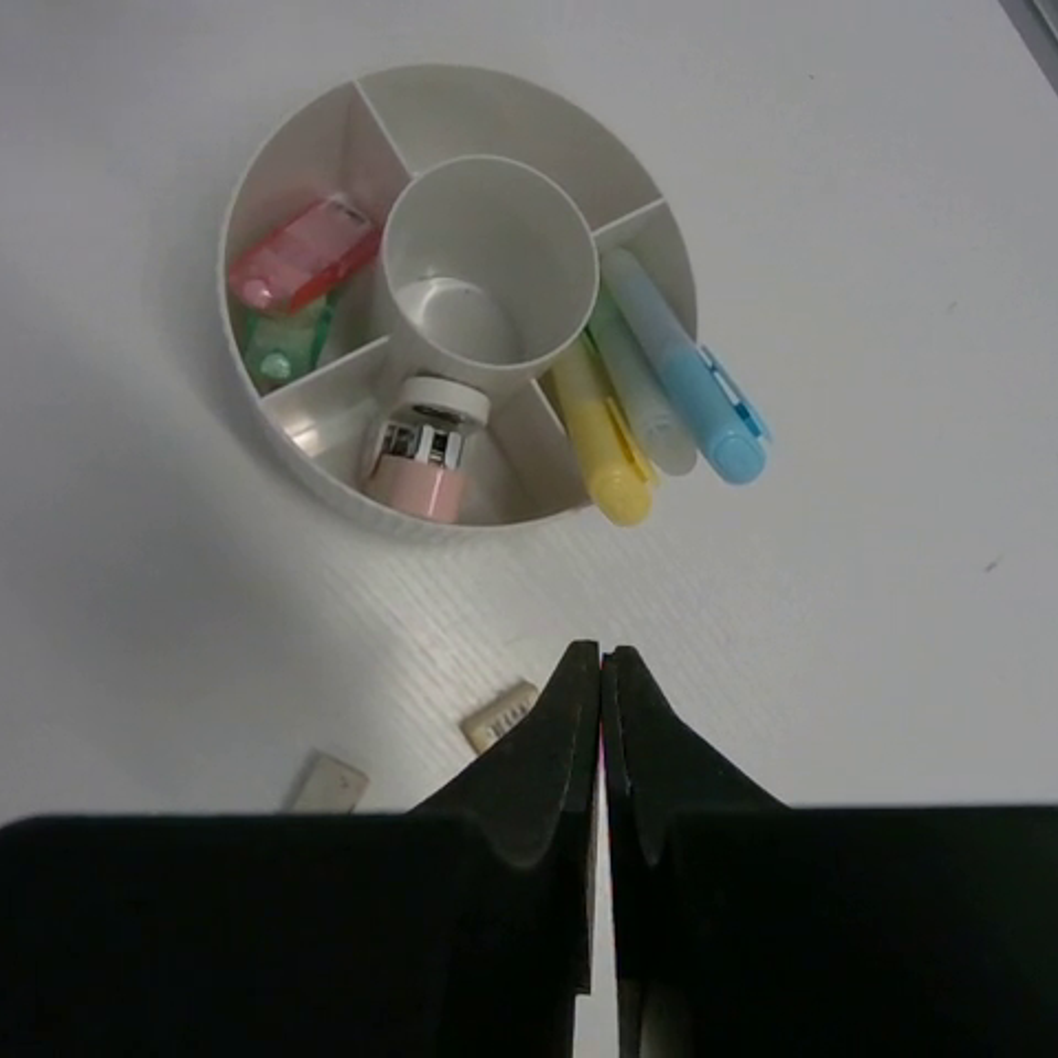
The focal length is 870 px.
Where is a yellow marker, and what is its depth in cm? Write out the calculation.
Position in the image: (616, 472)
Endpoints: (575, 447), (624, 422)
Size in pixels = √((624 − 575)² + (447 − 422)²) = 55 px
Actual size ≈ 1.7 cm
Depth = focal length × actual size / size in pixels = 870 × 1.7 / 55 = 26.9 cm
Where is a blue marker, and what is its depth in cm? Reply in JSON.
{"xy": [728, 430], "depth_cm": 23.3}
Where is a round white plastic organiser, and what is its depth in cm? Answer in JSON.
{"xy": [446, 133], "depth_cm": 29.2}
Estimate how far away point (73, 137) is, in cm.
31.6
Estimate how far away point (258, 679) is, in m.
0.322
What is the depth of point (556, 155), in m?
0.297
